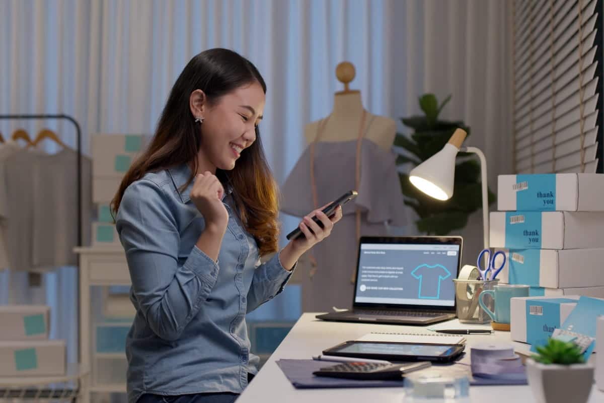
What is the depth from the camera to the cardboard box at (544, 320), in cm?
138.2
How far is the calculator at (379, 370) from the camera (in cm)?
108.8
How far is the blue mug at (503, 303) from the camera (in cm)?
163.2
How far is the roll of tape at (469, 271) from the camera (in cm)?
182.8
